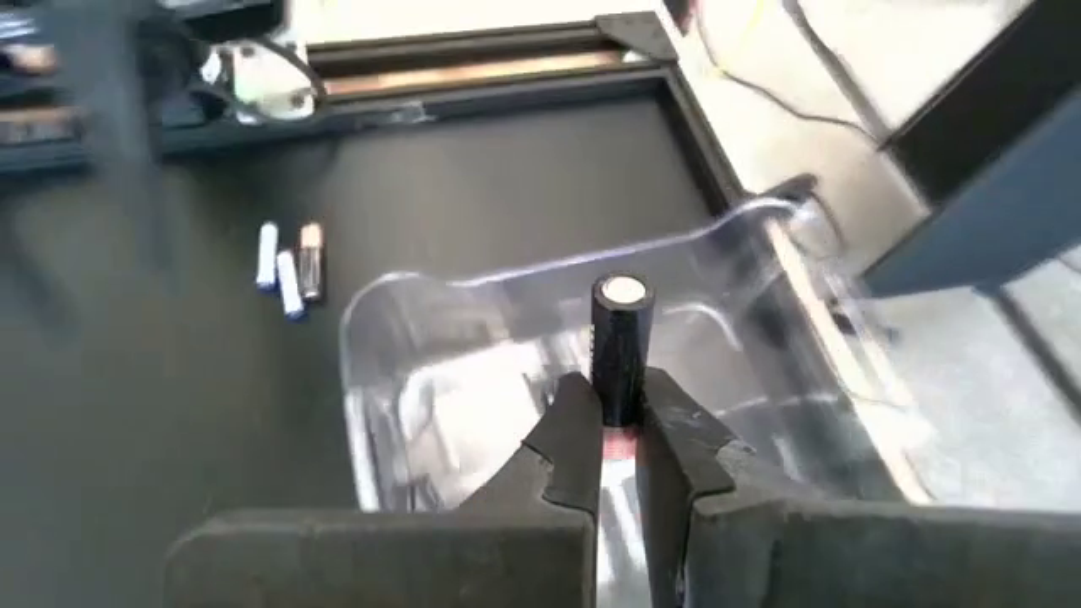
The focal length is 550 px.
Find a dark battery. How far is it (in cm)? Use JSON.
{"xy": [620, 345], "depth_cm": 9.1}
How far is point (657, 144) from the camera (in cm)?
45.7
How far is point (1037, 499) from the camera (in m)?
1.284
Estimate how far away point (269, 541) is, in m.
0.037
